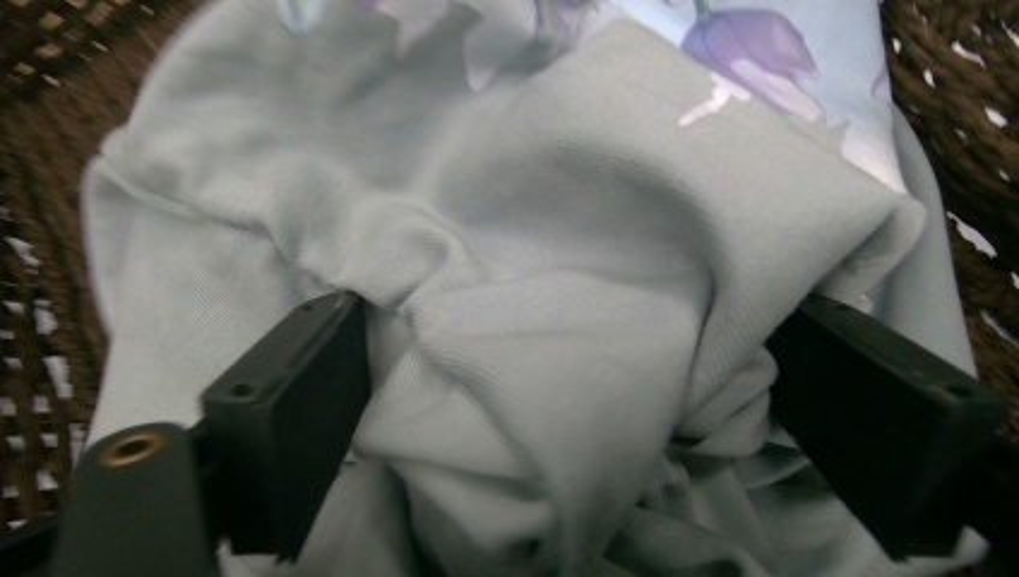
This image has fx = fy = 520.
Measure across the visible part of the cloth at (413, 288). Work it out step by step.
True size ≈ 18.8 cm
Edge pixels: (97, 288), (900, 288)
Apparent size = 900 - 97 = 803 px
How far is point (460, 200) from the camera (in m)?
0.095
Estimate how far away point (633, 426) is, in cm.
7.9
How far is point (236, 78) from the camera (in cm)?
10.8
